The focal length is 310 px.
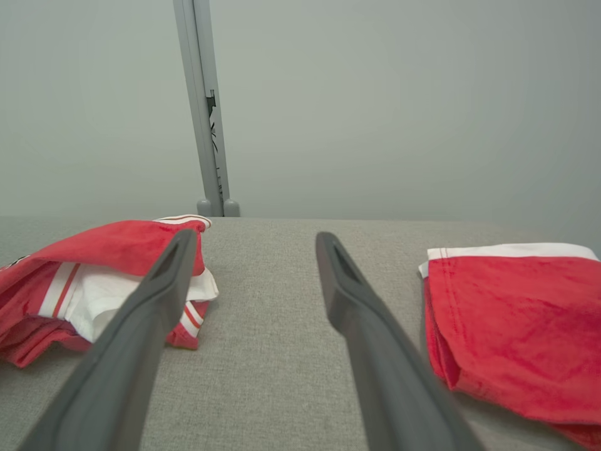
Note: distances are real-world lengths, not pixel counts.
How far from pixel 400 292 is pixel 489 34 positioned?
50.9 cm

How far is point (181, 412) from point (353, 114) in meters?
0.58

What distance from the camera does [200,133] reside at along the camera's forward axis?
0.65 m

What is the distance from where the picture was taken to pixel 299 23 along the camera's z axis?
540 mm

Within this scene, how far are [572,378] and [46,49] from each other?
0.92 meters

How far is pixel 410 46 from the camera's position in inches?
21.96

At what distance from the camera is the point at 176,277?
3.13 inches

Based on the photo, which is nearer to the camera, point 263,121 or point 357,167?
point 263,121

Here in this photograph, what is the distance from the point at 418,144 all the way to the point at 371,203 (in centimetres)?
15.6

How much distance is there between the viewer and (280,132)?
25.44 inches

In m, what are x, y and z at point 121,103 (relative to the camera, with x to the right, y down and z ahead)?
(-0.394, -0.270, 0.618)

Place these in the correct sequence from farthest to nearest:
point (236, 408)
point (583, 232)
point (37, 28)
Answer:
1. point (583, 232)
2. point (37, 28)
3. point (236, 408)

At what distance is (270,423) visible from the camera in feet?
0.66

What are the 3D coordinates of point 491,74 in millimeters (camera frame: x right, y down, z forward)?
(339, -270, 579)

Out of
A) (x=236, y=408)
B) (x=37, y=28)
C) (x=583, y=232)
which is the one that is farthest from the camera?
(x=583, y=232)

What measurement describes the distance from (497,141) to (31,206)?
1.16 metres

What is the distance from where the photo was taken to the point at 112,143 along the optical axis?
0.67 m

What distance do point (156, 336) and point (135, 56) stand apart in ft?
2.27

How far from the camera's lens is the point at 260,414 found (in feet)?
0.67

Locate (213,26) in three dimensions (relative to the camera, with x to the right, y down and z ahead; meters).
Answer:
(-0.162, -0.372, 0.544)

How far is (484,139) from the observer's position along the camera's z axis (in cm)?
64.1

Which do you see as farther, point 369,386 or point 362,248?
point 362,248

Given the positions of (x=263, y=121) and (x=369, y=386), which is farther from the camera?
(x=263, y=121)
